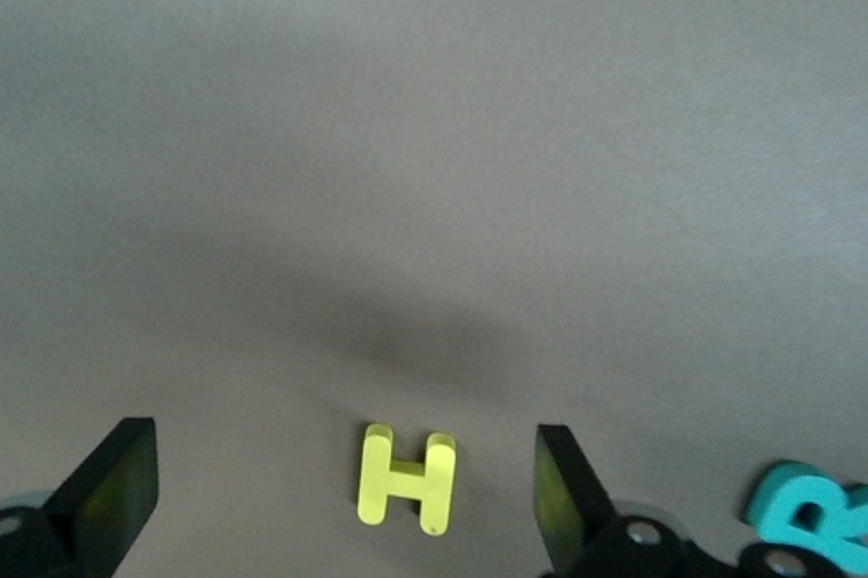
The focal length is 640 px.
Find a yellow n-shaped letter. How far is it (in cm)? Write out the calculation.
Pixel: (388, 477)
Opposite edges: (361, 473), (453, 485)
Size in the image = √((453 − 361)² + (485 − 473)²) = 93 px
True size ≈ 2.9 cm
Distance = focal length × true size ÷ size in the image = 640 × 2.9 ÷ 93 = 20.0 cm
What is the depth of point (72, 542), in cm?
11.2
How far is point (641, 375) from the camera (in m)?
0.195
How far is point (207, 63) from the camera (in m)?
0.198
